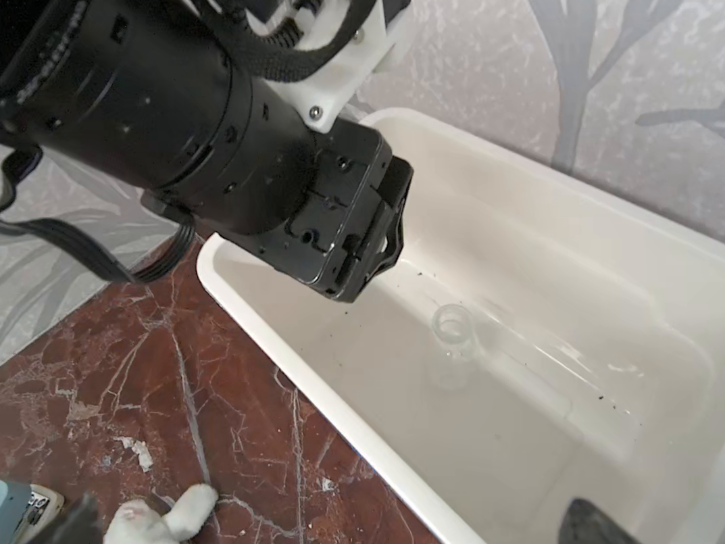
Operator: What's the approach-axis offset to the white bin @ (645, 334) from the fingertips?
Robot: Looks like 0.211 m.
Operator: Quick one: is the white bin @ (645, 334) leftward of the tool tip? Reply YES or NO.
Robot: NO.
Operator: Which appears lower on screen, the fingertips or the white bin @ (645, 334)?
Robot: The fingertips are lower in the photo.
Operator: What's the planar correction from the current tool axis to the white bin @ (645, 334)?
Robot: Move 0.239 m to the right and 0.110 m down.
